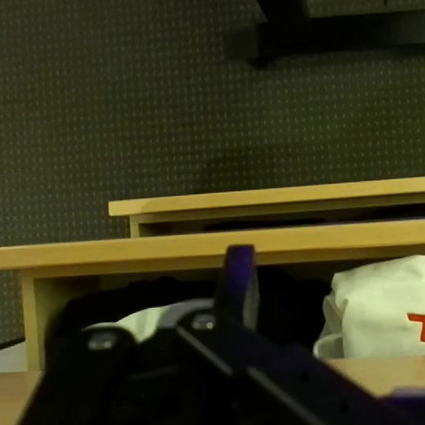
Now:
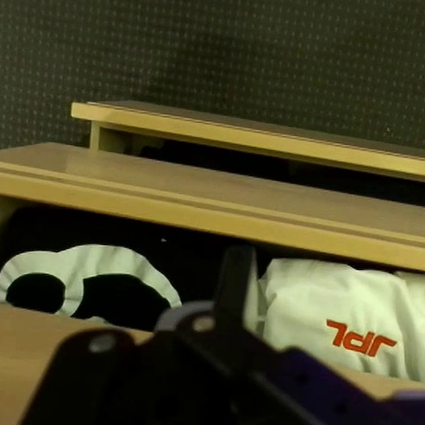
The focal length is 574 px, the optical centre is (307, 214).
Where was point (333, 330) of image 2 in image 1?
[417, 325]
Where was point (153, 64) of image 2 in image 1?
[179, 189]
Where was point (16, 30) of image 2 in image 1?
[49, 189]
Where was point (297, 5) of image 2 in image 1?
[301, 103]
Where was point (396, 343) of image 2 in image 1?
out of view
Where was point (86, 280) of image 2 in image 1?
hidden
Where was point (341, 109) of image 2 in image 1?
hidden
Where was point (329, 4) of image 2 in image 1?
[331, 95]
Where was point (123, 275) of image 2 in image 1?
hidden
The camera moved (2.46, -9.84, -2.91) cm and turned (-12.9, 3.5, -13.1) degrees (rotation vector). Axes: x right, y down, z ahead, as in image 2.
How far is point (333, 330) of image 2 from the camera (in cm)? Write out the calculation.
Same point in image 1: (417, 325)
Lens distortion: small
With the camera's turn undone = (417, 325) rotated by (12.9, -3.5, 13.1) degrees = (367, 212)
Parallax in y = 212 - 330 = -118 px
Pixels from centre = 212 - 214 = -2 px
Depth = (focal length * move down - pixels from centre * move ahead) / parallax = (574 * (-9.84) - (-2) * (-2.91)) / (-118) = (-5648.16 - 5.82) / (-118) = -5653.98 / (-118) = 47.9 cm
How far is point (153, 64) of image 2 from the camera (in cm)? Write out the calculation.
Same point in image 1: (179, 189)
Lens distortion: small
With the camera's turn undone = (179, 189) rotated by (12.9, -3.5, 13.1) degrees = (160, 21)
Parallax in y = 21 - 64 = -43 px
Pixels from centre = 21 - 214 = -193 px
Depth = (focal length * move down - pixels from centre * move ahead) / parallax = (574 * (-9.84) - (-193) * (-2.91)) / (-43) = (-5648.16 - 561.63) / (-43) = -6209.79 / (-43) = 144.4 cm
